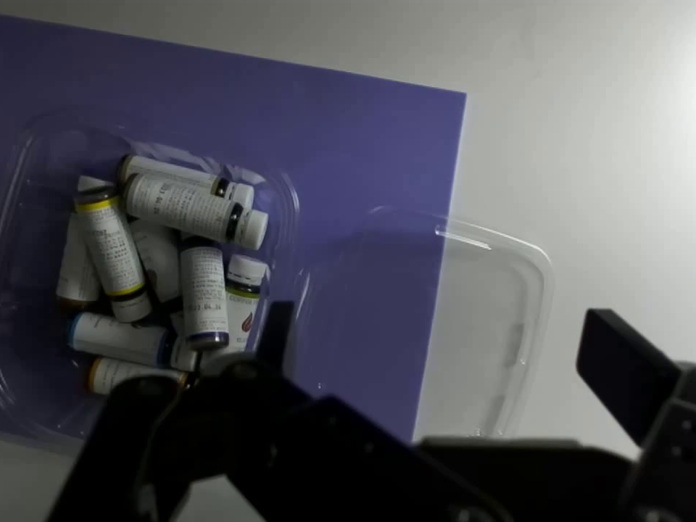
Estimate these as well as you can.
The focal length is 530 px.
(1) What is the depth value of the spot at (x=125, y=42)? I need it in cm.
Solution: 32.9 cm.
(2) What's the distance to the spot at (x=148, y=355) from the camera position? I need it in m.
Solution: 0.314 m.
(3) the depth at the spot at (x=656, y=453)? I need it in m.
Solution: 0.086 m.
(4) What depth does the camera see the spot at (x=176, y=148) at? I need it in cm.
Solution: 33.4 cm.
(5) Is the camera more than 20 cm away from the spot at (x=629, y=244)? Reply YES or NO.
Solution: YES.
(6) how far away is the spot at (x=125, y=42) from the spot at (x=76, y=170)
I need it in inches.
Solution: 3.4 in.
